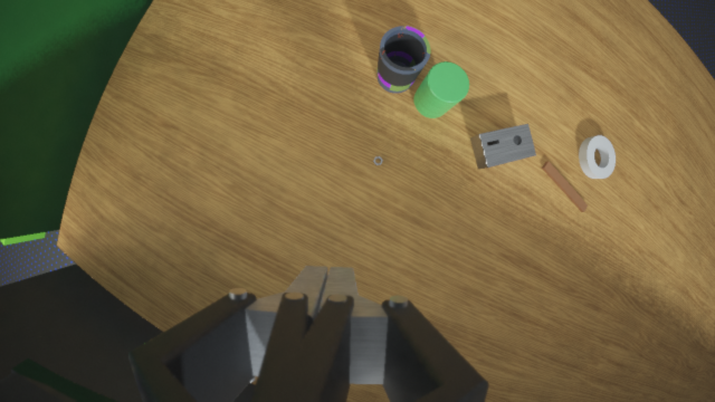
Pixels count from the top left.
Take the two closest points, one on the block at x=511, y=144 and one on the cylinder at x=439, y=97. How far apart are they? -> Approximately 4 centimeters.
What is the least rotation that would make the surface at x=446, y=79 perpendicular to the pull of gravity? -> Approximately 0 deg.
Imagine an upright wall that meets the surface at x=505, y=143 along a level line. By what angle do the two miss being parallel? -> Approximately 90 deg.
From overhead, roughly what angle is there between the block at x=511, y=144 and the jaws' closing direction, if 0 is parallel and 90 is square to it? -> Approximately 16 deg.
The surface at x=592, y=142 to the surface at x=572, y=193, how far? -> Approximately 8 centimeters.
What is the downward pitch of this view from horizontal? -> Approximately 87 deg.
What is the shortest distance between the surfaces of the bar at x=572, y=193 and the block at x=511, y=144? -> Approximately 3 centimeters.
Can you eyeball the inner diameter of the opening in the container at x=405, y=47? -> Approximately 4 centimeters.
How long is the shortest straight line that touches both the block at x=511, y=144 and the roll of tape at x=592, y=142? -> Approximately 10 centimeters.
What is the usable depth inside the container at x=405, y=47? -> Approximately 8 centimeters.
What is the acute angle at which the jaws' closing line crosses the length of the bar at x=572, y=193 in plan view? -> Approximately 37 deg.
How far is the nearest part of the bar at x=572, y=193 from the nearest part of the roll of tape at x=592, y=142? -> Approximately 3 centimeters.
